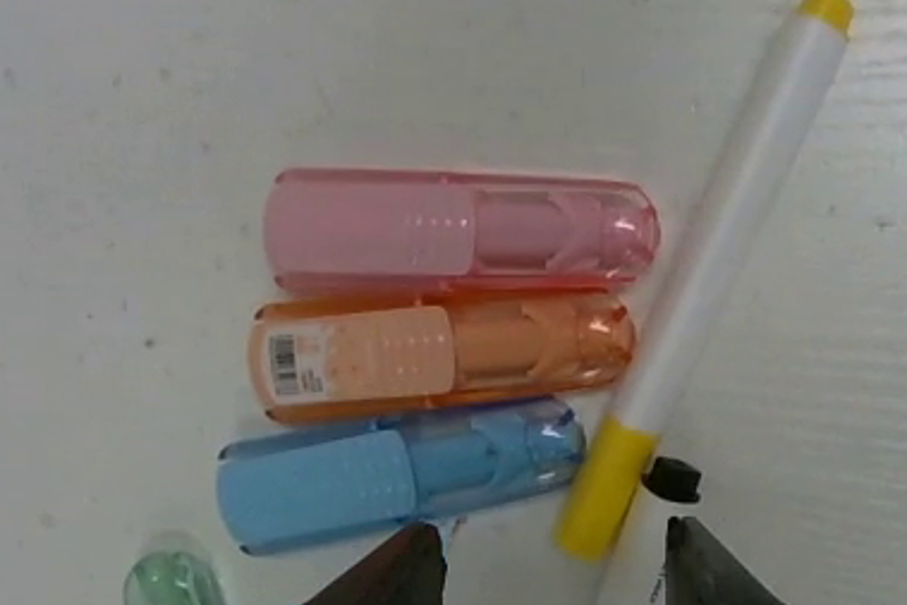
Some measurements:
A curtain is lowered over the photo from its top edge. Which of the orange highlighter seen at (338, 357) or the blue highlighter seen at (324, 484) gets covered first?
the orange highlighter
Once the picture is rotated 180 degrees, which would have the smaller top-origin y pixel value, the orange highlighter seen at (338, 357) or the blue highlighter seen at (324, 484)?
the blue highlighter
